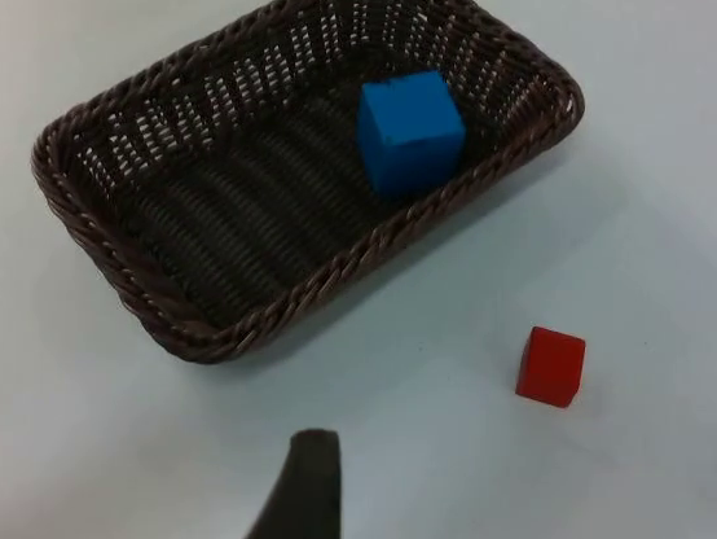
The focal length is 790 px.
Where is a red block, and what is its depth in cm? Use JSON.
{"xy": [554, 355], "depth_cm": 41.7}
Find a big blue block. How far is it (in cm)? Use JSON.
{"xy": [410, 126], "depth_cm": 45.7}
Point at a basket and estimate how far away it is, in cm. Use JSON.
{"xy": [206, 180], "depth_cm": 51.2}
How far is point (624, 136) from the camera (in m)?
0.54
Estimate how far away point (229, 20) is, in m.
0.61
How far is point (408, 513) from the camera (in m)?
0.40
